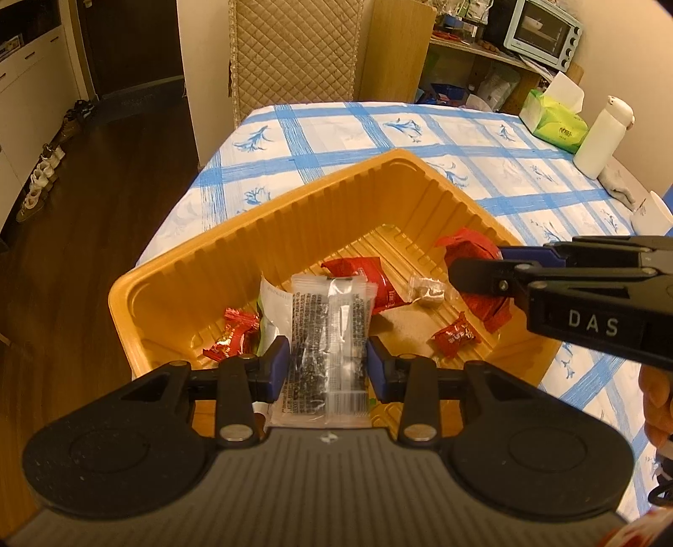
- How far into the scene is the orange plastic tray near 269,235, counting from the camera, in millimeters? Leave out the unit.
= 220
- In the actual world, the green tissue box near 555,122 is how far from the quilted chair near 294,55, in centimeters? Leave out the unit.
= 79.1
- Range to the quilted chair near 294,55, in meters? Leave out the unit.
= 0.846
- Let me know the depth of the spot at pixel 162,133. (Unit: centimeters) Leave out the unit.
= 163.9
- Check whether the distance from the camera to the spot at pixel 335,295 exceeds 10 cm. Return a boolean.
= true
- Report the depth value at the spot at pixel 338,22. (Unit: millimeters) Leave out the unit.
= 790
